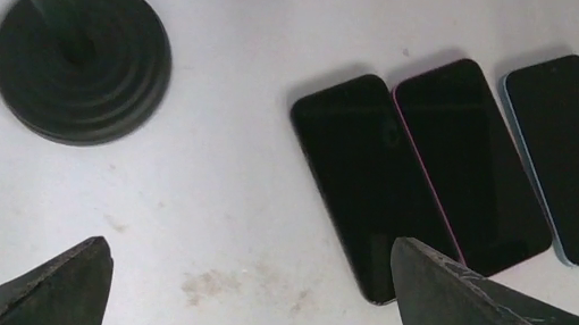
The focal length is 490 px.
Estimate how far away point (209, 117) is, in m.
0.326
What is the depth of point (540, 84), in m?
0.350
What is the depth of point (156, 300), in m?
0.304
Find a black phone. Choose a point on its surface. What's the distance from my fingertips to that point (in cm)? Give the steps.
Where the fingertips would meet: pixel (247, 249), depth ≈ 14.9 cm
Black phone: pixel (458, 132), depth ≈ 33.8 cm
Ahead = object depth − fingertip depth = 33.8 − 14.9 = 18.9 cm
Right of the fingertips ≈ 14.3 cm
Down from the fingertips ≈ -5.8 cm
Total distance = √(ahead² + right² + down²) = √(18.9² + 14.3² + (-5.8)²) = 24.4 cm
